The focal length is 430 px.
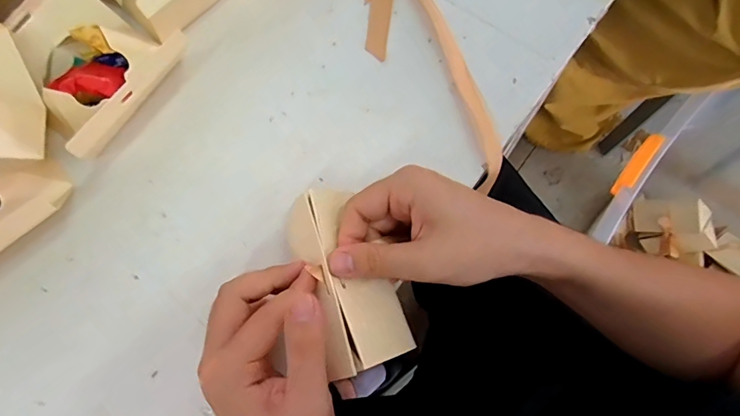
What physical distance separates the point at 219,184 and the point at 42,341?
19.1 cm

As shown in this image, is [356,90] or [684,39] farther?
[684,39]

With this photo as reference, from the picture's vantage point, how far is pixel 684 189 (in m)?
1.079

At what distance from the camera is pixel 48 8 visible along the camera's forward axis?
39.5 cm

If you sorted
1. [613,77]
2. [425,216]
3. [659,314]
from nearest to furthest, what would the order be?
1. [425,216]
2. [659,314]
3. [613,77]

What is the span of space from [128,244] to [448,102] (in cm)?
31.0

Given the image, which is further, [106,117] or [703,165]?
[703,165]

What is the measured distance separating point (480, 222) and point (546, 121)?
871 millimetres

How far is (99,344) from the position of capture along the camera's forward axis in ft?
1.178

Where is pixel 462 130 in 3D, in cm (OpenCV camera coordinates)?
(8.3, -7.0, 38.4)

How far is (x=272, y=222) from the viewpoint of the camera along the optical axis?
0.372 meters

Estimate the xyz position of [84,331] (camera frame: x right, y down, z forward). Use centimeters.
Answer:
(-23.7, 10.2, 36.3)

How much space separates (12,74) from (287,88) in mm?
236

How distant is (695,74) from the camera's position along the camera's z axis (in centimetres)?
68.2

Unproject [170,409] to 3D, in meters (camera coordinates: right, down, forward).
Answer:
(-0.155, 0.156, 0.341)

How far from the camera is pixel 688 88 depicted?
2.325 ft

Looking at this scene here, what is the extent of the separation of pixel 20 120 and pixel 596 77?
90.2 centimetres

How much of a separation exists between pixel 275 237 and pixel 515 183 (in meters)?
0.431

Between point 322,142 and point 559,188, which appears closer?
point 322,142

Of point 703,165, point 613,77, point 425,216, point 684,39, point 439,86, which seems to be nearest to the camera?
point 425,216

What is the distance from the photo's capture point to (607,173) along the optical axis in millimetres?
1112

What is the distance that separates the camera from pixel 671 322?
1.095 ft

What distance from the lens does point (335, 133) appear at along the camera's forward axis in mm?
391
